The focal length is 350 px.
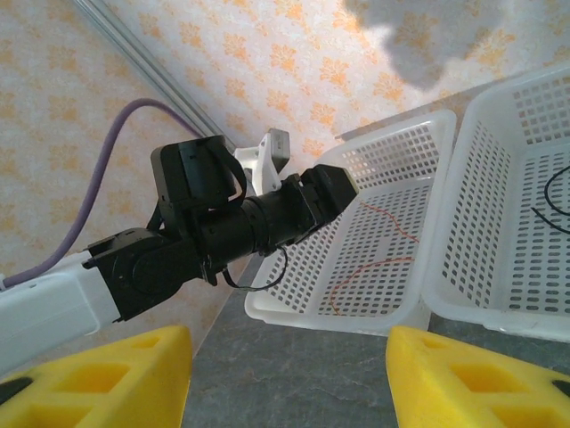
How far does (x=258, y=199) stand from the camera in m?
0.349

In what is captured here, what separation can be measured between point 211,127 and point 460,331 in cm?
65.6

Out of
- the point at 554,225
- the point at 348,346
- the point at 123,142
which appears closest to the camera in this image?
the point at 554,225

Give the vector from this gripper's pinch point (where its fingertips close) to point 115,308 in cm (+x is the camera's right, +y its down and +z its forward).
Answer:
(-13.4, 3.9, 17.3)

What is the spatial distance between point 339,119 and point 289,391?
18.16 inches

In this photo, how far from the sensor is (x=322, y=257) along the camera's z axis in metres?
0.592

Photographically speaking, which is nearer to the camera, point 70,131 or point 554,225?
point 554,225

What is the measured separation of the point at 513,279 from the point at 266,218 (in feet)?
0.927

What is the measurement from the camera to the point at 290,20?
1.761 ft

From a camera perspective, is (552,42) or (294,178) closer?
(294,178)

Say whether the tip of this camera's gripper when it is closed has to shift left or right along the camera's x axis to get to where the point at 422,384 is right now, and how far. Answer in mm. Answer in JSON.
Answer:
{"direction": "right", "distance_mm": 27}

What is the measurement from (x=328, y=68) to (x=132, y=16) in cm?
41.1

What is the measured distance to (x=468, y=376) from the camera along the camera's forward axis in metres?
0.071

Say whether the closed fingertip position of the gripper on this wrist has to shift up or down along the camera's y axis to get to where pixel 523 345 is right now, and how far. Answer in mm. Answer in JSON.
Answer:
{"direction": "down", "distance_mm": 98}

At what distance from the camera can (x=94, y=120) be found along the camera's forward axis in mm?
668

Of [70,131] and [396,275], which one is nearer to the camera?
[396,275]

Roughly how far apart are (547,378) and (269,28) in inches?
23.79

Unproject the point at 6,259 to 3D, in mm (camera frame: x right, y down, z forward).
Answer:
(-456, 77, 558)

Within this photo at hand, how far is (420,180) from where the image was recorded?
582 millimetres

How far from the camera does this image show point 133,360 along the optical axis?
0.071 meters

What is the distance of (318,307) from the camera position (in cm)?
54.2

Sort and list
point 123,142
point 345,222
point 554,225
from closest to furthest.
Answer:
point 554,225 → point 345,222 → point 123,142

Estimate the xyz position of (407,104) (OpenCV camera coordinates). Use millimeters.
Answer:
(192, -172, 560)

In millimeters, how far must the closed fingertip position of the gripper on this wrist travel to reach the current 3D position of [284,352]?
475

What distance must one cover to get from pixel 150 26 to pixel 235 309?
1.905 feet

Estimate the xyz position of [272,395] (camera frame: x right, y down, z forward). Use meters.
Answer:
(-0.023, 0.262, 0.493)

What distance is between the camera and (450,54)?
1.551 ft
